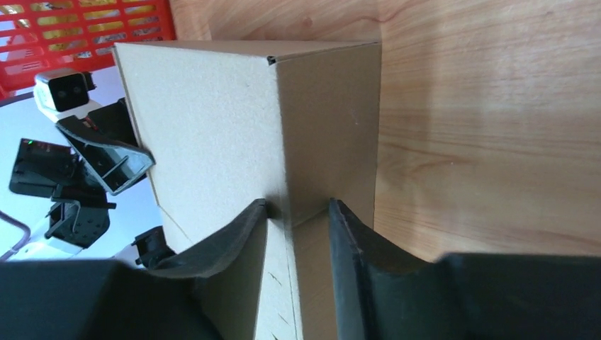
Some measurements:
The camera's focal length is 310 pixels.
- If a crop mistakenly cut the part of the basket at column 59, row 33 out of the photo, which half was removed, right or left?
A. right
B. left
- B. left
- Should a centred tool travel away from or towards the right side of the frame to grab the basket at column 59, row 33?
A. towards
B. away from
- B. away from
